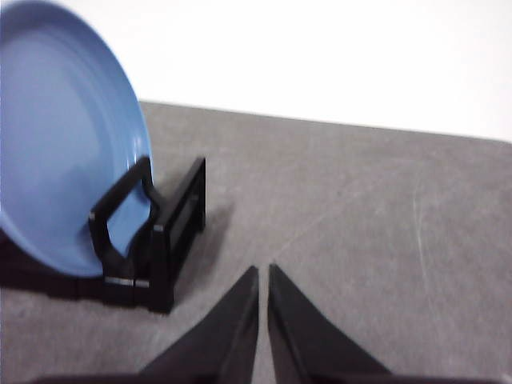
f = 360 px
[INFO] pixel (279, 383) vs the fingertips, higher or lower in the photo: Lower.
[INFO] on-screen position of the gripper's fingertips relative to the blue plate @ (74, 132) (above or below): Below.
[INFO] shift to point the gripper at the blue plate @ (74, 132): Left: 15.5 cm and up: 0.9 cm.
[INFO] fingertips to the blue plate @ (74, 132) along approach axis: 19.1 cm.
